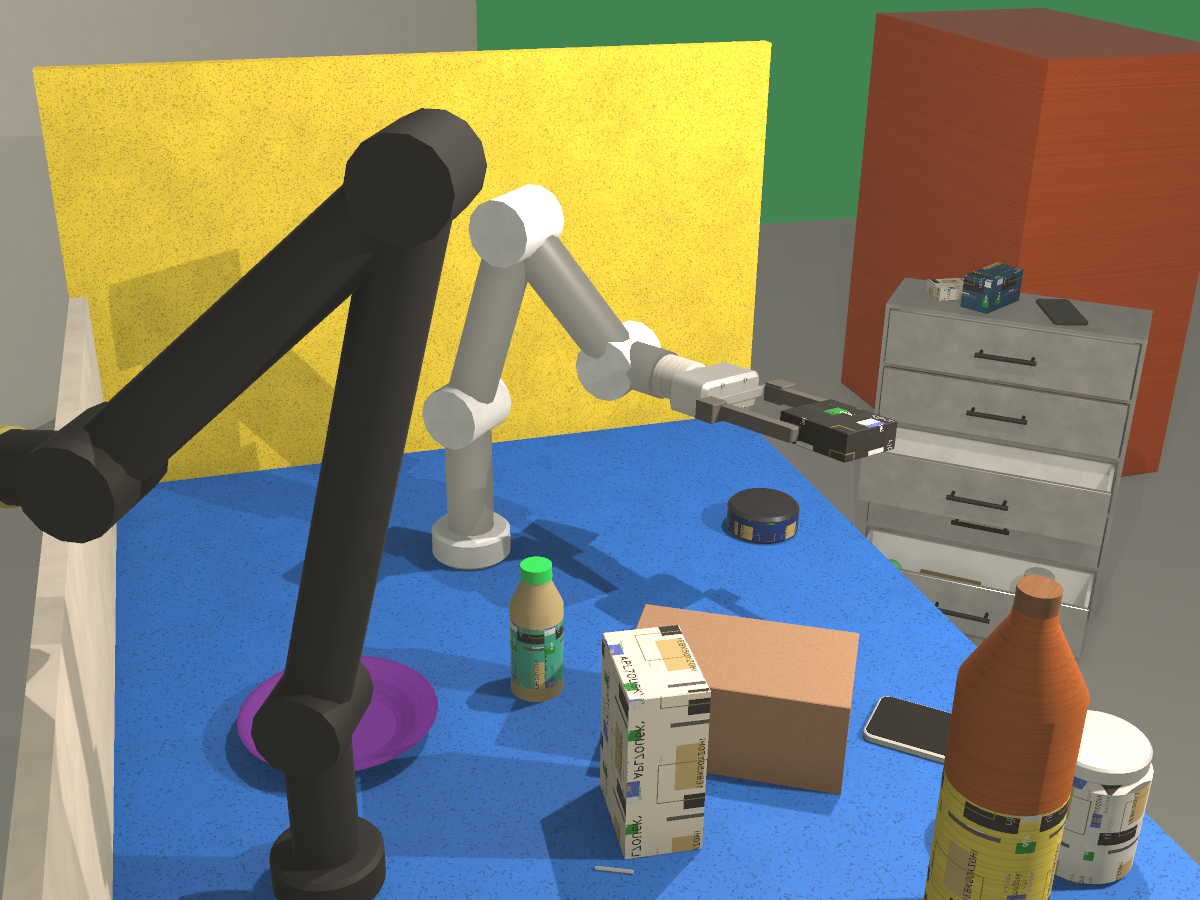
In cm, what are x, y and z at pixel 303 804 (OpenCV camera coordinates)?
(-22.3, 26.6, 101.6)

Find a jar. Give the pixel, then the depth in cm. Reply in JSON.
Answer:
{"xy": [1105, 801], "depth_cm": 104.4}

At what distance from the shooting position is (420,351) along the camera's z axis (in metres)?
0.863

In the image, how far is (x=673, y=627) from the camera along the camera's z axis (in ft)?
3.716

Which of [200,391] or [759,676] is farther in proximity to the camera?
[759,676]

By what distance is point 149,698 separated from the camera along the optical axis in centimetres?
129.8

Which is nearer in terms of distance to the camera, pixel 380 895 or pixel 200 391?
pixel 200 391

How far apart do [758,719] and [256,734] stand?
0.430 m

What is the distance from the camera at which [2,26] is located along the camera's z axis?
363.9 centimetres

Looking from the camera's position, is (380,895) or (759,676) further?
(759,676)

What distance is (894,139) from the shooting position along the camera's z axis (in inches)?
153.84

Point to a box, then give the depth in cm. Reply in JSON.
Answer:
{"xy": [653, 740], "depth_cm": 106.0}

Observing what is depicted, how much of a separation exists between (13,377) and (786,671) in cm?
330.4

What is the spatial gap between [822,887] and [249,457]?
0.969m

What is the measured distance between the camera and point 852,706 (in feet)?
4.268

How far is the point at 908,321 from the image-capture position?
2993 millimetres

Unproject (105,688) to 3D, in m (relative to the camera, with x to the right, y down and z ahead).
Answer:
(-0.444, 0.214, 1.216)

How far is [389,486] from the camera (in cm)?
90.5

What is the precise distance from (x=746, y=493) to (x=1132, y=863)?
653 millimetres
